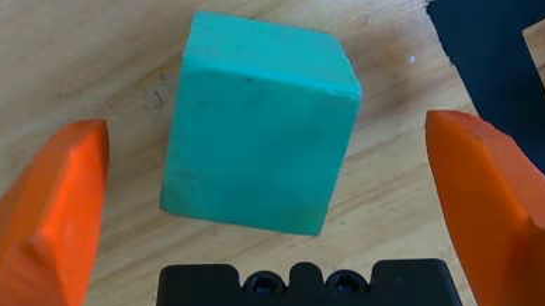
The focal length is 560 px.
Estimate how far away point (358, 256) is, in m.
0.188
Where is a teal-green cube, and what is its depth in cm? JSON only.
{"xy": [268, 93], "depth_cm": 11.9}
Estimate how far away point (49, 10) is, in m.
0.154
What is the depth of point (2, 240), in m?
0.093
